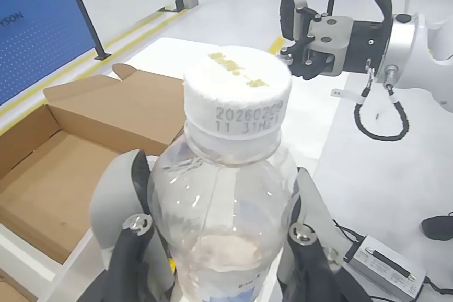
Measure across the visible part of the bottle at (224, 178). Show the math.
Actual size ≈ 6.2 cm
Edge pixels: (153, 168), (293, 189)
Size in the image = sqrt((293 - 153)^2 + (189 - 168)^2) = 142 px
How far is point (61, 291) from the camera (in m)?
0.250
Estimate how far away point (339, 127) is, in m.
1.553
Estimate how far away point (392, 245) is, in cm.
103.9
